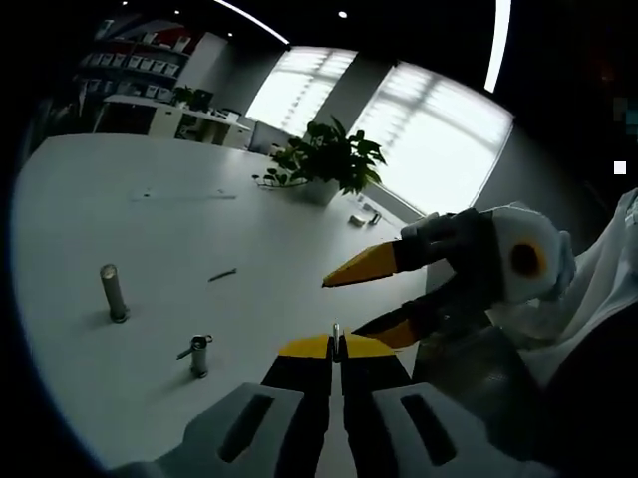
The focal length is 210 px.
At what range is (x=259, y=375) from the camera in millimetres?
185

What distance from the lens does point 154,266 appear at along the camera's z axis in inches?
8.28

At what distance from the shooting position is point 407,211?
226.0 cm

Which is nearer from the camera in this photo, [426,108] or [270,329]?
[270,329]

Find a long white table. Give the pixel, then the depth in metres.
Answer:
(151,250), 0.225 metres

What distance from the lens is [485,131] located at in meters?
1.735

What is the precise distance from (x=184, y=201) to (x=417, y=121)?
2.580 metres

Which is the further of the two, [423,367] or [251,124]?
[251,124]

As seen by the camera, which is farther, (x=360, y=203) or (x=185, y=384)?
(x=360, y=203)

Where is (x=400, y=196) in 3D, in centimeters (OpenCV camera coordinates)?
(79.2, -53.9, 232.1)

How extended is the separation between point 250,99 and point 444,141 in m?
3.632

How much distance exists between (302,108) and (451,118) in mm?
2189

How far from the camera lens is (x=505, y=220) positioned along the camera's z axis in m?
0.107

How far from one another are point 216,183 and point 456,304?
0.624 metres

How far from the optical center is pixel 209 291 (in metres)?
0.243

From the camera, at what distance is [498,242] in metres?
0.114

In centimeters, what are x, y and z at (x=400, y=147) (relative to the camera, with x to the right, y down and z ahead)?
(81.1, -113.3, 223.5)

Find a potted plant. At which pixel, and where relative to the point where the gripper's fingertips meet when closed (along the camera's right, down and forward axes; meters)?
[328, 164], offset (-0.018, -0.361, 0.660)

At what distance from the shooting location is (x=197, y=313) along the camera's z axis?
0.205 m
